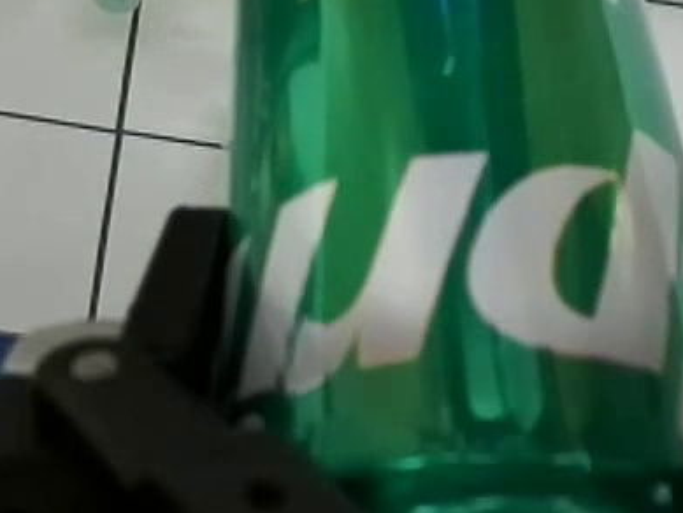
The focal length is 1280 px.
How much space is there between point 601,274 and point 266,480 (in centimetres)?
4.8

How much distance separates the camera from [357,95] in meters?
0.14

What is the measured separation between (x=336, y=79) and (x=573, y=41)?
0.03 metres

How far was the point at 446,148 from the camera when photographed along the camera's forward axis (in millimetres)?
138

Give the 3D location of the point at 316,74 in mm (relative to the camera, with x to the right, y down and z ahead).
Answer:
(-3, -22, 150)

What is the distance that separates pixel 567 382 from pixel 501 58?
0.128 ft

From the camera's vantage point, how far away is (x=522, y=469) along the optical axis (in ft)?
0.40

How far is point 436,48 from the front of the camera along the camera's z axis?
146 mm

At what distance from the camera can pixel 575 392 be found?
4.90 inches

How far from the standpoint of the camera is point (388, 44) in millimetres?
148

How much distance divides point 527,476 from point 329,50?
0.186 feet

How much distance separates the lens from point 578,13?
0.15 m

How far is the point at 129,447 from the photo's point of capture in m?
0.10

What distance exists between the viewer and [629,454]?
123mm

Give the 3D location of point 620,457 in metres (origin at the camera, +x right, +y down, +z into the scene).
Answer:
(0.025, 0.018, 0.122)

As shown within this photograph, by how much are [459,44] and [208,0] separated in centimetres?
73.3

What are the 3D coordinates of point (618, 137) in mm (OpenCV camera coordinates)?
(30, -13, 143)

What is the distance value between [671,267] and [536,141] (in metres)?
0.02
